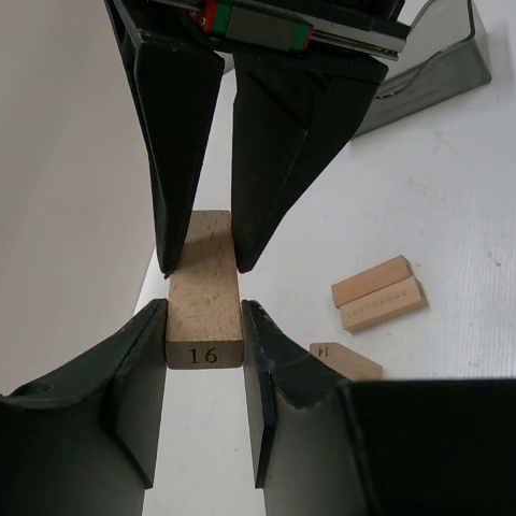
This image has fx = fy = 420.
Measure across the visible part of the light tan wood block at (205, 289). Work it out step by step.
Real size ≈ 2.4 cm
Edge pixels: (170, 289), (238, 289)
Size in pixels = 238 − 170 = 68 px
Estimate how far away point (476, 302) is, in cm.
32.9
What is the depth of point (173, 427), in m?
0.08
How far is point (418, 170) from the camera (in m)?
0.42
